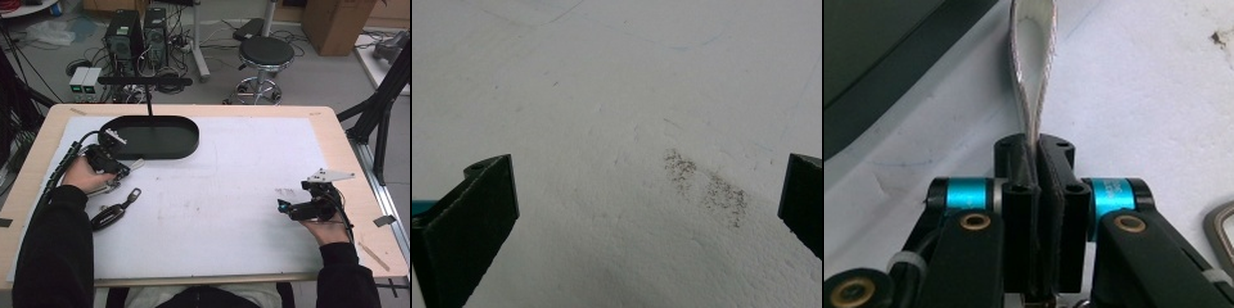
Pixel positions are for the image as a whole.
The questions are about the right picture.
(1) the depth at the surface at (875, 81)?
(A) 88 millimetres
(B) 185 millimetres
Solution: A
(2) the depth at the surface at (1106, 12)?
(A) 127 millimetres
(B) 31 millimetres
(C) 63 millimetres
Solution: A
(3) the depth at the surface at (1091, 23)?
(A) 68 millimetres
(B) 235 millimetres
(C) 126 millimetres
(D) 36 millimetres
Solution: C
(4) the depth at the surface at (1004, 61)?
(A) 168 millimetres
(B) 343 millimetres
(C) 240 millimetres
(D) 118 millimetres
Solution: D
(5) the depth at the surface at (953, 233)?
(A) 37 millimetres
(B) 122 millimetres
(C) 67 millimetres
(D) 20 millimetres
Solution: C
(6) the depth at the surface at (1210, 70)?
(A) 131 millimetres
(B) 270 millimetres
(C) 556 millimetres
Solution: A
